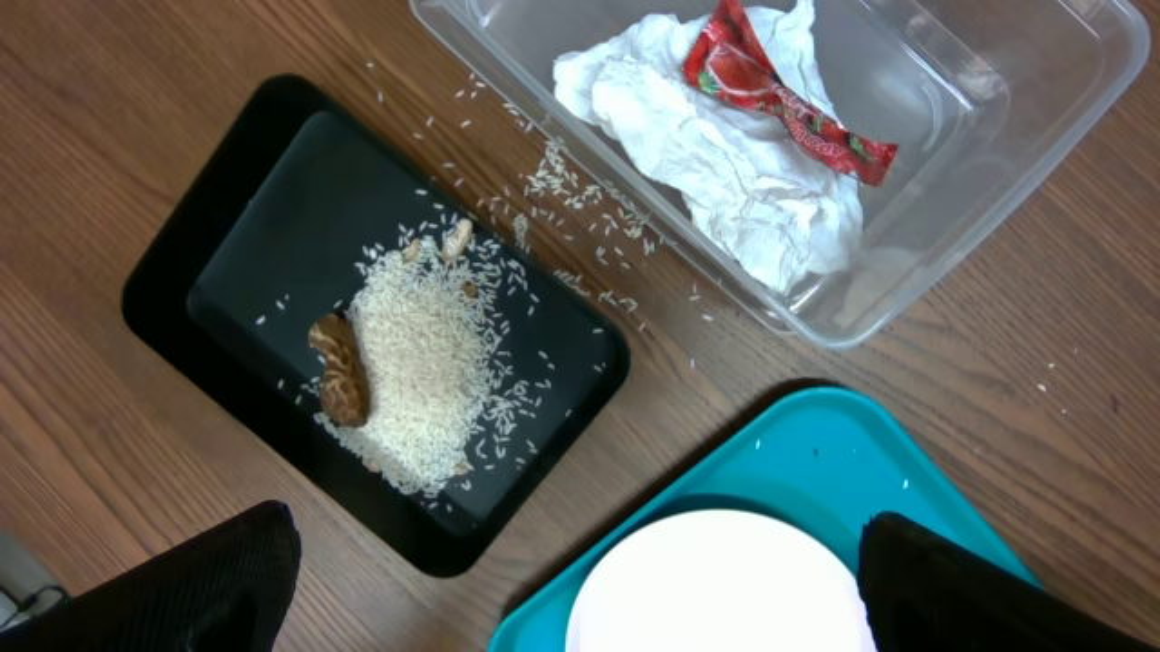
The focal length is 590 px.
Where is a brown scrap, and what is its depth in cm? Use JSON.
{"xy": [341, 364], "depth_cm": 35.9}
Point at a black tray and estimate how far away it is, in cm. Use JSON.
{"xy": [220, 256], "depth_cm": 38.1}
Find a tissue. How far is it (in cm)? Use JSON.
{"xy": [725, 165], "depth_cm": 30.6}
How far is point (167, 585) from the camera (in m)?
0.066
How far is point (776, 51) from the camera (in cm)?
30.7
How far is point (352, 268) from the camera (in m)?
0.372
